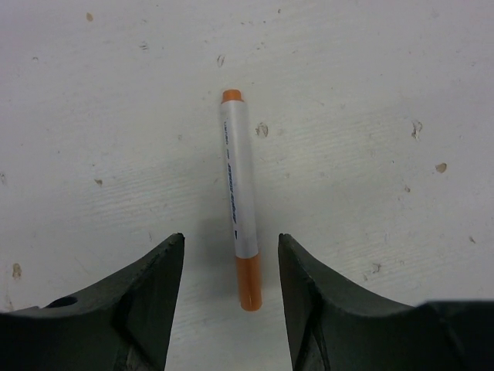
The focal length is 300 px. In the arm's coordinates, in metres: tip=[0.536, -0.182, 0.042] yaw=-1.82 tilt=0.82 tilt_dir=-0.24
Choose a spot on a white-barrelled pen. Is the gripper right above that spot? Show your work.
White-barrelled pen: at (238, 186)
Spot straight below the gripper: (237, 230)
Offset right in the picture ≈ 0.001 m
Offset up in the picture ≈ 0.025 m
Picture right, in the arm's axes = (cos(yaw), sin(yaw)) = (cos(-1.82), sin(-1.82)) = (-0.247, -0.969)
Picture up, in the arm's axes = (-sin(yaw), cos(yaw)) = (0.969, -0.247)
Move = offset right × picture right + offset up × picture up = 0.001 × (-0.247, -0.969) + 0.025 × (0.969, -0.247) = (0.024, -0.007) m
New position = tip + move = (0.536, -0.182) + (0.024, -0.007) = (0.560, -0.189) m
Distance to move = √(0.024² + (-0.007)²) = 0.025 m
Lined up (within 0.02 m)? 0.025 ≥ 0.02, so no
